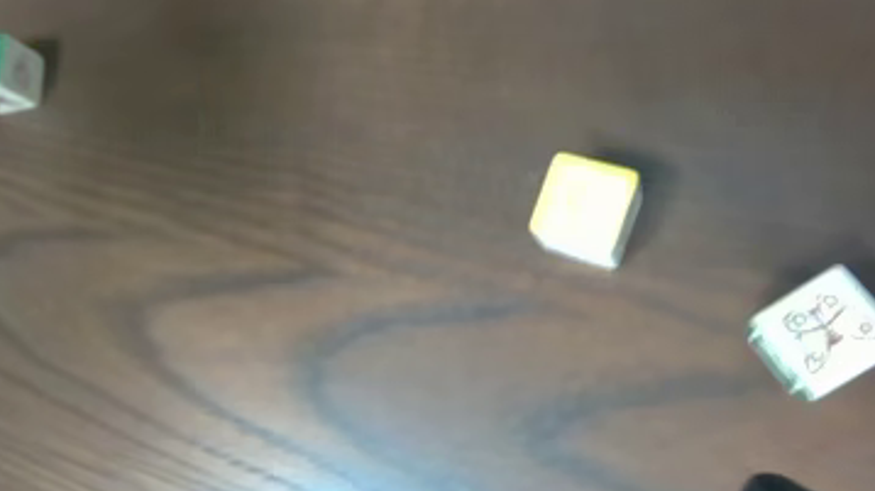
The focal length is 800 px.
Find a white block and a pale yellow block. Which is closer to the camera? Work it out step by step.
White block: pixel (822, 335), depth: about 23.6 cm
Pale yellow block: pixel (587, 201), depth: about 26.9 cm
Compare the depths: 23.6 < 26.9
Answer: white block
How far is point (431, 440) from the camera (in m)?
0.303
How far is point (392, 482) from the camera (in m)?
0.305
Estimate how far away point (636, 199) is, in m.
0.270
